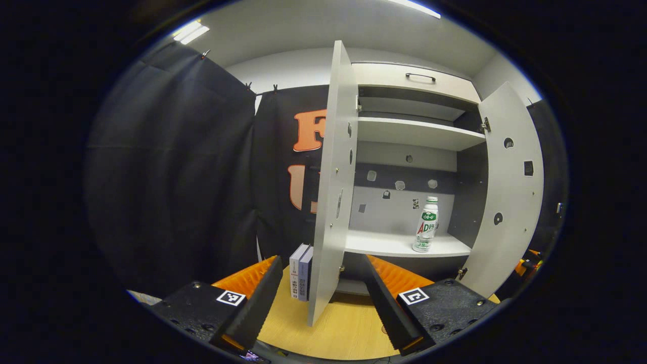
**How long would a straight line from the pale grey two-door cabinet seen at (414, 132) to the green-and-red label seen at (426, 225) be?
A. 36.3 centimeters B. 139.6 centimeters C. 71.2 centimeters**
A.

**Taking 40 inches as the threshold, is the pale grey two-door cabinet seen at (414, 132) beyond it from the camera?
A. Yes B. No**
B.

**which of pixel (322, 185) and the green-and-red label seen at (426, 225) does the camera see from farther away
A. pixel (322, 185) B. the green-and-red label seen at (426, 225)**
B.

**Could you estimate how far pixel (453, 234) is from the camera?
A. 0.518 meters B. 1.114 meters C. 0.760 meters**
A.

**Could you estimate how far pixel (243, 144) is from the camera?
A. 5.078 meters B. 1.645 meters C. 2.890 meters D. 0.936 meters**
D.

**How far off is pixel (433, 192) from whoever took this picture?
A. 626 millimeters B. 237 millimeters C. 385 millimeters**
A.

